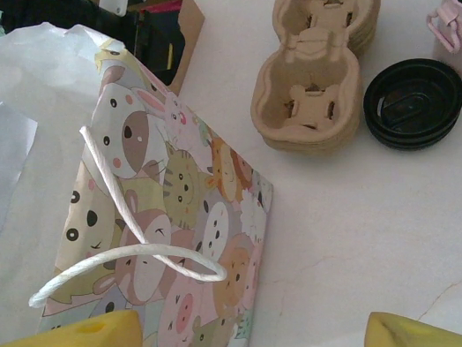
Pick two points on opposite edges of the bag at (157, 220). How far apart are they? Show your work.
True size: about 22.9 cm
Edge pixels: (6, 219), (265, 222)
Size in the image = sqrt((265 - 6)^2 + (222 - 219)^2) = 259 px
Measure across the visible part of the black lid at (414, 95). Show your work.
True size: about 9.2 cm
Edge pixels: (414, 59), (414, 149)
Size in the image = 149 - 59 = 90 px
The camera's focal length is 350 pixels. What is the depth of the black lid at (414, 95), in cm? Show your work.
Distance = focal length * true size / size in the image = 350 * 9.2 / 90 = 35.8 cm
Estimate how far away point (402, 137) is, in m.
0.34
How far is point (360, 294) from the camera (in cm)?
34.8
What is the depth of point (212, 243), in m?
0.27
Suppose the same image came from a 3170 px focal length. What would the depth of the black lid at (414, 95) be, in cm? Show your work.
Distance = focal length * true size / size in the image = 3170 * 9.2 / 90 = 324.0 cm
